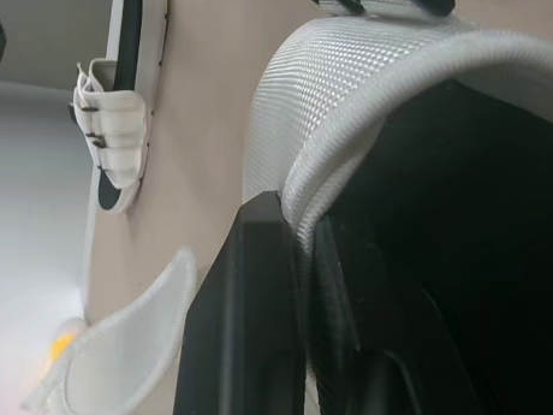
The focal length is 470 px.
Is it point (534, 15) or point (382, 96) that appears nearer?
point (382, 96)

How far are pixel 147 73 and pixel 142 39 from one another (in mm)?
33

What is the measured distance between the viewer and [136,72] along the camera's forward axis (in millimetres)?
444

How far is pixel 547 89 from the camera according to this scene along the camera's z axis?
0.235 ft

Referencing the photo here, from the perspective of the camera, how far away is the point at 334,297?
0.065 metres

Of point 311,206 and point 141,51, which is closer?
point 311,206

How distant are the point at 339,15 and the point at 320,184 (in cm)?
7.2

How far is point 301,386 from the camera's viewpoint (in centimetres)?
6.3

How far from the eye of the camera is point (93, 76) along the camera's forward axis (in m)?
0.474

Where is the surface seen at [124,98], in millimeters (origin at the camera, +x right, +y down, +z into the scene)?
(-148, -107, 450)

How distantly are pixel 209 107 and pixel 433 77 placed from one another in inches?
11.17

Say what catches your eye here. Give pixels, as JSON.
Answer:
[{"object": "mesh", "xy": [404, 77]}]

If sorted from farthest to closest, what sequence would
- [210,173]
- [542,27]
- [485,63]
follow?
[210,173] → [542,27] → [485,63]

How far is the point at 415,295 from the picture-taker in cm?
6.5

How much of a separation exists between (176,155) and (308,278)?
344mm

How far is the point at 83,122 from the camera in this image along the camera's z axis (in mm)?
460

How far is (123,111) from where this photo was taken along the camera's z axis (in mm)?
455

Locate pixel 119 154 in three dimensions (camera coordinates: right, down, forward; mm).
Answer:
(-159, -54, 472)
